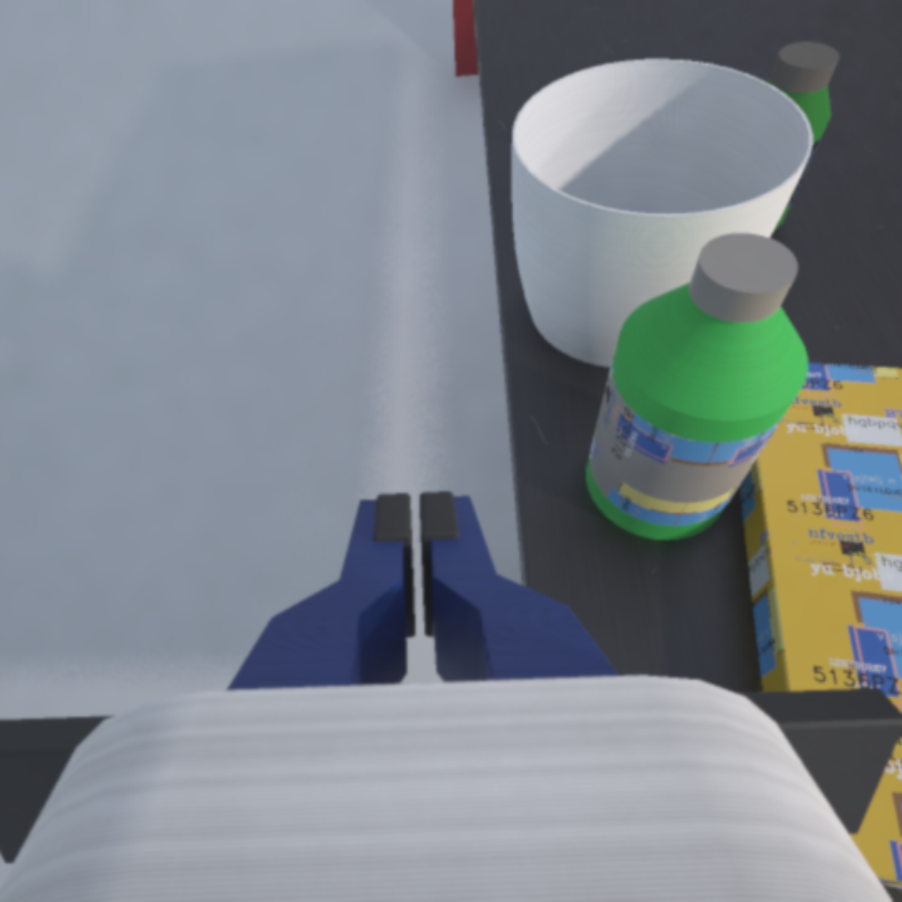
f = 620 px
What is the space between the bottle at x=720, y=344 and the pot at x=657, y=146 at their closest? 2.7 cm
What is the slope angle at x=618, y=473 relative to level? 90 degrees
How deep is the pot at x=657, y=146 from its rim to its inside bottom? 10.7 cm
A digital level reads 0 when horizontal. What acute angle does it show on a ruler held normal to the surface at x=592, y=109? 2 degrees
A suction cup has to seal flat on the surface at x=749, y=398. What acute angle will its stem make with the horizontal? 38 degrees
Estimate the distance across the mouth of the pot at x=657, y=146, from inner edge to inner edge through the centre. 13.3 cm
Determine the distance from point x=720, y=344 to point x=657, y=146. 21.5 cm
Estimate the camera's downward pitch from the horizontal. 56 degrees
